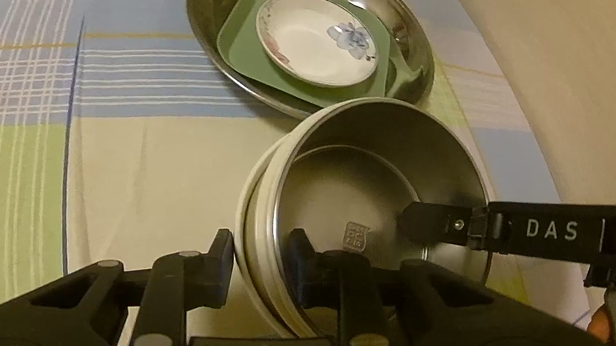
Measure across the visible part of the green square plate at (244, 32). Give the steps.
Physical size ≈ 14.6 cm
Edge pixels: (231, 10), (393, 81)
Apparent size = √((393 − 231)² + (81 − 10)²) = 177 px
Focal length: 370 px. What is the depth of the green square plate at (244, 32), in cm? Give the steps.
Depth = focal length × physical size ÷ apparent size = 370 × 14.6 ÷ 177 = 30.5 cm
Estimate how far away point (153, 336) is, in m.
0.062
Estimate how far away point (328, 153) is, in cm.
18.3
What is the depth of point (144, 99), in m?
0.249
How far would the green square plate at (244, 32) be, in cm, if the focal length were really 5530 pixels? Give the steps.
Depth = focal length × physical size ÷ apparent size = 5530 × 14.6 ÷ 177 = 456.1 cm
